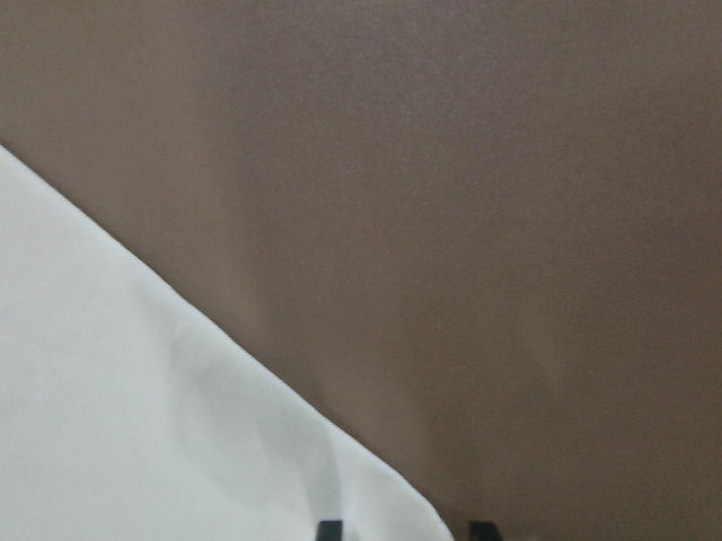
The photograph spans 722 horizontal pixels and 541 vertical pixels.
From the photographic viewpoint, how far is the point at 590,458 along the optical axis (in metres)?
0.150

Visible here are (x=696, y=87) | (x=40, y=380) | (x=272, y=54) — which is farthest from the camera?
(x=40, y=380)

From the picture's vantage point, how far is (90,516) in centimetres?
18.1

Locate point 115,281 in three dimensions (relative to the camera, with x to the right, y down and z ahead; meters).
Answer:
(-0.083, 0.004, 0.175)

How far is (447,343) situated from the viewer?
0.511 ft

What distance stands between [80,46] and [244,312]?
0.343 ft

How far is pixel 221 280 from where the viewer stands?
6.61 inches

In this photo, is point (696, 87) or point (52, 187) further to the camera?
point (52, 187)

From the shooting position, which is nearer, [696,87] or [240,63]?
[696,87]

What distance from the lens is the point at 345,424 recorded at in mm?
163

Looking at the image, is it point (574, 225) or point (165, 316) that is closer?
point (574, 225)

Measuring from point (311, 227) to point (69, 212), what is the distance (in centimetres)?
8.5

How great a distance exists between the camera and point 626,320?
146mm

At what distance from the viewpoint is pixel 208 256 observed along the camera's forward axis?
168mm

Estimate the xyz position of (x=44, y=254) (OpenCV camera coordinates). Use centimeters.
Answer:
(-11.0, -0.5, 18.0)

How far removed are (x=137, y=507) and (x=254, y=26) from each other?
0.535ft

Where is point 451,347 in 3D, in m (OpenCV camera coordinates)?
(0.027, 0.024, 0.156)

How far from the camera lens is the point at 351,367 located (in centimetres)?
16.1

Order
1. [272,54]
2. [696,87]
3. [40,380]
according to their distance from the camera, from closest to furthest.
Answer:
1. [696,87]
2. [272,54]
3. [40,380]

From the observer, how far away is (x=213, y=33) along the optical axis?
6.47 inches

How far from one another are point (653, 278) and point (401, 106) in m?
0.087

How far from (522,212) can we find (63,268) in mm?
152

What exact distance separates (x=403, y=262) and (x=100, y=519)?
13.8cm
